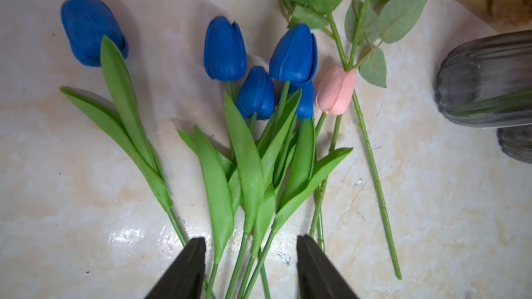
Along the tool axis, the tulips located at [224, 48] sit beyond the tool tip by 9.9 centimeters.
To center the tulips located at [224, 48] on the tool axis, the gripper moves 1.9 centimeters left and 7.4 centimeters up.
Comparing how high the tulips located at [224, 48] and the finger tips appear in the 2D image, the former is higher.
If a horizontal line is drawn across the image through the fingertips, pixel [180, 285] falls below it.
